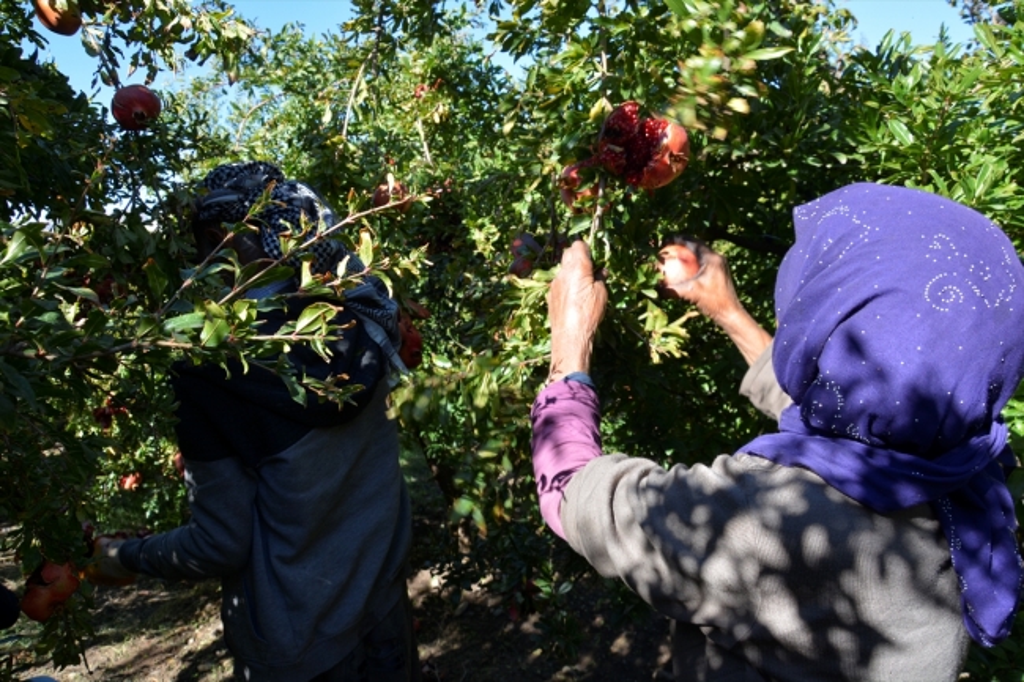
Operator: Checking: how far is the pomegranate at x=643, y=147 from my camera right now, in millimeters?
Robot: 1275 mm.
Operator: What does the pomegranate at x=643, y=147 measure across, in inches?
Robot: 4.1 in.
